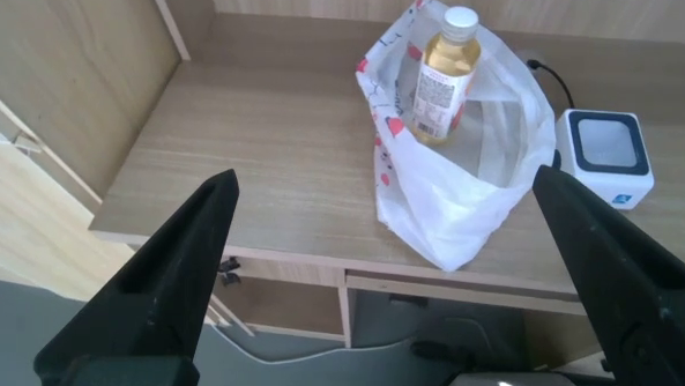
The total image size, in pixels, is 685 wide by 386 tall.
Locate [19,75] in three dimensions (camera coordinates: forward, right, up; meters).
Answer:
(0.375, -0.316, 0.115)

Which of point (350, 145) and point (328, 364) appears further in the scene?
point (328, 364)

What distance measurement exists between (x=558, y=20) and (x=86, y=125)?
70.9 cm

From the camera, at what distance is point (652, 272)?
86mm

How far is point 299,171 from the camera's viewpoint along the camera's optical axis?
0.49 meters

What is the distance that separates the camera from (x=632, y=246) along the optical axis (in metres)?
0.09

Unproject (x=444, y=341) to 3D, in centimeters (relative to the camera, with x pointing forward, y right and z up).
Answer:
(100.5, 27.3, -39.8)

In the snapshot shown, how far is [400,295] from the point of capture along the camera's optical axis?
42.10 inches

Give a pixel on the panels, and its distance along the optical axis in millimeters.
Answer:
(292,292), 967 millimeters

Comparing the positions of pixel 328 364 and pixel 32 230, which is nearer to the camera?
pixel 32 230

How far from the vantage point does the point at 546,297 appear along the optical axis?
0.50m

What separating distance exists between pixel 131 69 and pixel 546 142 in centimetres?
54.3

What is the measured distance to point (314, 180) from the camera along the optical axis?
1.571 feet

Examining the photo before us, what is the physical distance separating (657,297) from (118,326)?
0.11m

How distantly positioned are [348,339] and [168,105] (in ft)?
2.12

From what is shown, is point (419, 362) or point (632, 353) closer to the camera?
point (632, 353)

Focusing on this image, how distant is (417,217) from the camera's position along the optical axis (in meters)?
0.39

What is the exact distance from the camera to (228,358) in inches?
39.21
